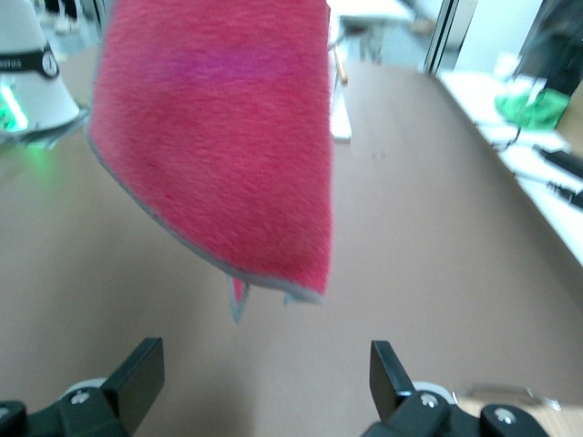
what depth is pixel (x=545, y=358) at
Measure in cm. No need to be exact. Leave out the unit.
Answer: 40
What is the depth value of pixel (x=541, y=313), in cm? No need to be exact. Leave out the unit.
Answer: 45
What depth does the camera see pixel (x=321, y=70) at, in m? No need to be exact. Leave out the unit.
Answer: 0.16
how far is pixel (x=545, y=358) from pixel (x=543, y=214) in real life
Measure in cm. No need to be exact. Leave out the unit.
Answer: 32
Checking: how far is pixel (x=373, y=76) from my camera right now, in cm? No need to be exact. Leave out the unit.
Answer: 114
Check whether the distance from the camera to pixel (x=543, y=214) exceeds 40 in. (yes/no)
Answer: no
